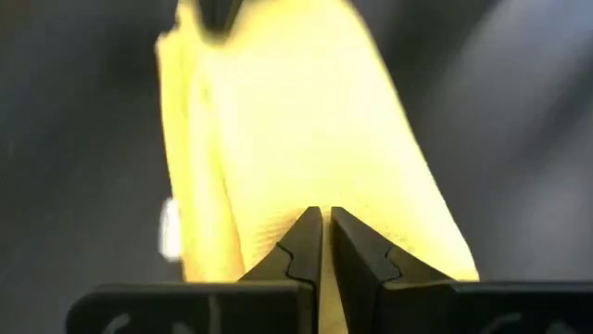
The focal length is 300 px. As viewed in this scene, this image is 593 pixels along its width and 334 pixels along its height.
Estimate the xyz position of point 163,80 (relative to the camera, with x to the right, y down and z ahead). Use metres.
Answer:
(-0.068, -0.045, 0.151)

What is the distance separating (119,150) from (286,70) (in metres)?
0.08

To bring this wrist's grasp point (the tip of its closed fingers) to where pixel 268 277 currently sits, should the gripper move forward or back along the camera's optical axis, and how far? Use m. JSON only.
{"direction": "back", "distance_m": 0.050}

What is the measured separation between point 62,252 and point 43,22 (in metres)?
0.12

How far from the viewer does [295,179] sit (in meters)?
0.12

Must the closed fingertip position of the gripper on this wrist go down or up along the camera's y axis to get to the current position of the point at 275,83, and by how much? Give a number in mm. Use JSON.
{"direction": "up", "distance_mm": 57}

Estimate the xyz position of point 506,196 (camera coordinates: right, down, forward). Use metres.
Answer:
(0.116, 0.015, 0.166)

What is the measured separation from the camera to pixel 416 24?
213 millimetres

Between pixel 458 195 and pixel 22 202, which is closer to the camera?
pixel 22 202

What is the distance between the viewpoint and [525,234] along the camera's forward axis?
15.8cm

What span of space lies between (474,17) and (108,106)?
0.853ft

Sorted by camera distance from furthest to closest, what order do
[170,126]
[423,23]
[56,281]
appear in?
[423,23] > [170,126] > [56,281]

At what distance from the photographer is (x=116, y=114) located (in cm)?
14.1

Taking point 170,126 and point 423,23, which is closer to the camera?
point 170,126

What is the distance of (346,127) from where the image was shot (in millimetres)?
129

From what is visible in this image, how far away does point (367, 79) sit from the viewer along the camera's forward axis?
14.2cm

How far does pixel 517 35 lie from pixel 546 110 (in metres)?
0.07

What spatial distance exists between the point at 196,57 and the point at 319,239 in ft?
0.33

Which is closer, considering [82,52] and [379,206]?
[379,206]

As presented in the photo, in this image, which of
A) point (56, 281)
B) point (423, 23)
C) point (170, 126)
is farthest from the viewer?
point (423, 23)

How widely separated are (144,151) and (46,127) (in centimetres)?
4.3

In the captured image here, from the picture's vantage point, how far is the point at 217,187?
0.12m

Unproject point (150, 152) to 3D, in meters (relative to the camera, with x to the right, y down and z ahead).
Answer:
(-0.068, -0.008, 0.136)

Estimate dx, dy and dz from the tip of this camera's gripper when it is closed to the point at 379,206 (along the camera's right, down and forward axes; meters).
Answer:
(0.021, -0.005, 0.007)

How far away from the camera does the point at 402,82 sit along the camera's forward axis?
0.611ft

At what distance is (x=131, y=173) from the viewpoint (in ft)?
0.43

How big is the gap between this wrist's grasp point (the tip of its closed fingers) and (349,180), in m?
0.02
